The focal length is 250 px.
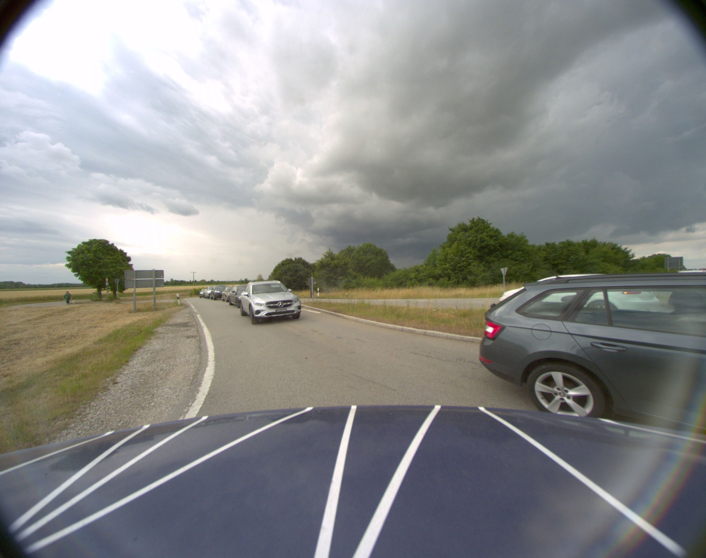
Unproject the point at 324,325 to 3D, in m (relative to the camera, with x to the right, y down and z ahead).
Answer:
(-1.10, 1.62, 9.23)

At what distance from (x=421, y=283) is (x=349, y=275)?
393 inches

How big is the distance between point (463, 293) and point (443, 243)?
18035 mm

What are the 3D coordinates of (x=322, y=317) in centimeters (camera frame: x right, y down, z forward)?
(-144, 157, 1109)

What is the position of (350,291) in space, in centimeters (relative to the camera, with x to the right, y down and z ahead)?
(-43, 105, 2761)

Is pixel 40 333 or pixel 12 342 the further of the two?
pixel 40 333

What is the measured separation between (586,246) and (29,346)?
199 ft

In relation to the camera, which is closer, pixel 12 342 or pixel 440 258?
pixel 12 342

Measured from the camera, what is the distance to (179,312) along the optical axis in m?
15.9

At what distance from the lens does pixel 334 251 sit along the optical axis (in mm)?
35901

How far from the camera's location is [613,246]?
39896 mm

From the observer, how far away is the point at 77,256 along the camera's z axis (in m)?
30.8

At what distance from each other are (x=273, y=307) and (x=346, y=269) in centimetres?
2846

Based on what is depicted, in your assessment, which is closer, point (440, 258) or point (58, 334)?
point (58, 334)

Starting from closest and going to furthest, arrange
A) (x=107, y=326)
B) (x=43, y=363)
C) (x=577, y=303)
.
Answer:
(x=577, y=303) → (x=43, y=363) → (x=107, y=326)

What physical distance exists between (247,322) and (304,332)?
3.97 meters

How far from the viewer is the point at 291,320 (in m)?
10.7

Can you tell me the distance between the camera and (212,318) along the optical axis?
12.6 metres

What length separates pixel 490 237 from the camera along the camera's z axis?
3310 centimetres

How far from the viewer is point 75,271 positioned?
31.9 meters

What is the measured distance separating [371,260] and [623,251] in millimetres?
40624

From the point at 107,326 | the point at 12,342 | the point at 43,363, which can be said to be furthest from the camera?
the point at 107,326

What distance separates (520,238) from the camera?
32.2 m
